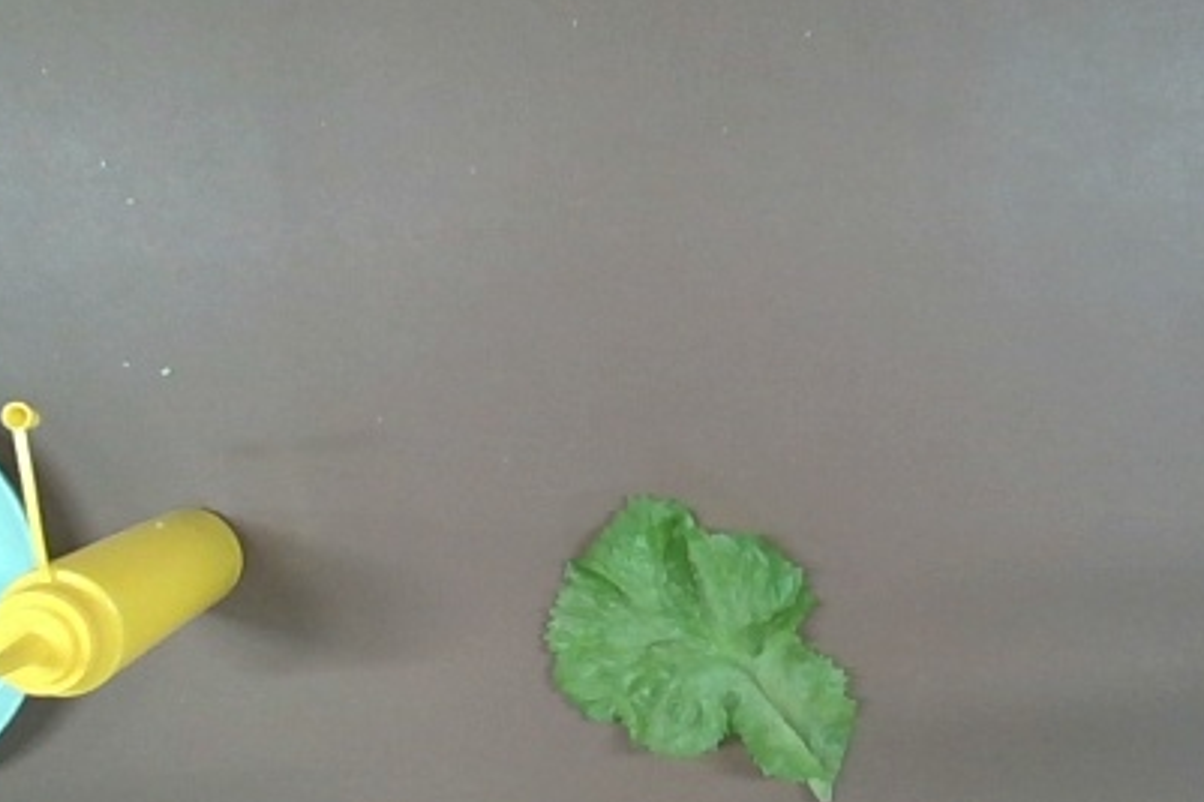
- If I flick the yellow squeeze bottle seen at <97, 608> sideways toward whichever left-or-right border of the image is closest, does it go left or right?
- Left
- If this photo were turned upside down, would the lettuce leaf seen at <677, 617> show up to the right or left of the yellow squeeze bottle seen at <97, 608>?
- Left
